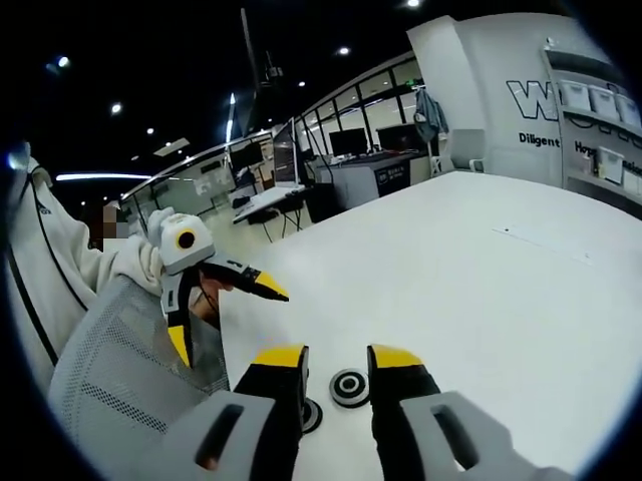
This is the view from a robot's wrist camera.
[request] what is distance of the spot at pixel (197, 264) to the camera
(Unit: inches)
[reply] 9.5in
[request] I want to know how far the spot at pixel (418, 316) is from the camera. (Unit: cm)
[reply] 25.5cm
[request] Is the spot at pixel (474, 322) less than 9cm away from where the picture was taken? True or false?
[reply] false
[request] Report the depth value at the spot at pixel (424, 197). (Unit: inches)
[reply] 26.6in
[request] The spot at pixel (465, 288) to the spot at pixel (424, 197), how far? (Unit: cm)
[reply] 48.2cm
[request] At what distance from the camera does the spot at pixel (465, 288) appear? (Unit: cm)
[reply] 27.0cm
